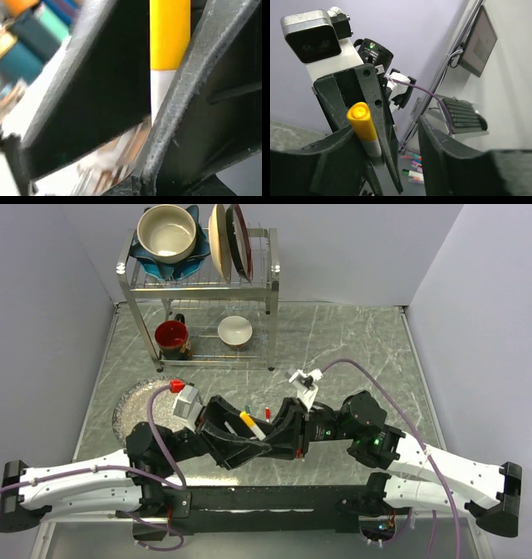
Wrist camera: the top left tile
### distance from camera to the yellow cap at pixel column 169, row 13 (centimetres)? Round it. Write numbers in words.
ten centimetres

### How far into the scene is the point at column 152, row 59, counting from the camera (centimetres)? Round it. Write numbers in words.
ten centimetres

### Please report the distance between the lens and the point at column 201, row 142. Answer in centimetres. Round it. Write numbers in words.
ten centimetres

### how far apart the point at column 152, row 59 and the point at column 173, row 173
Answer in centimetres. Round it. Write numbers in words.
three centimetres

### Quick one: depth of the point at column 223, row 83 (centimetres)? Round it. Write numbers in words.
ten centimetres

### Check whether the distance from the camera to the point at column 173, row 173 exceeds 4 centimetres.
yes

